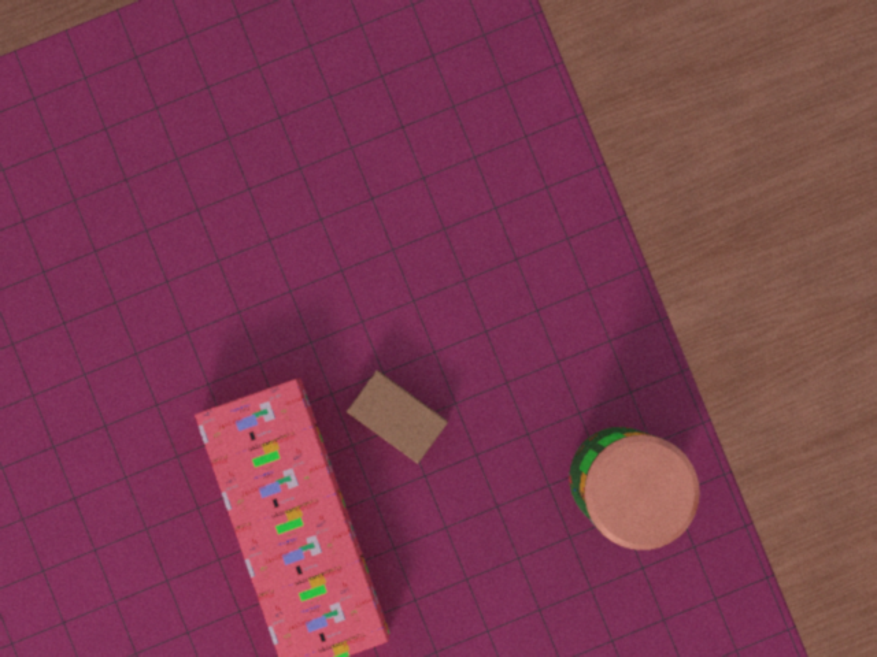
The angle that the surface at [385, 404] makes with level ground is 0°.
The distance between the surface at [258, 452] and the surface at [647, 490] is 275 mm.
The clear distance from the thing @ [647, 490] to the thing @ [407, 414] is 95 mm.
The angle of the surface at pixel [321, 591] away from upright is 90°.
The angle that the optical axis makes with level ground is 89°.
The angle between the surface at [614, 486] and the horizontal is 0°.
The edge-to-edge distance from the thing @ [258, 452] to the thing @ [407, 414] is 25 mm.
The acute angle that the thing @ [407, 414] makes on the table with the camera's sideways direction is 36°.
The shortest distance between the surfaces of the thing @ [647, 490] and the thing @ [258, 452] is 159 mm.
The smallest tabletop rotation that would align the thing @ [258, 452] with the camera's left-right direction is 71°.
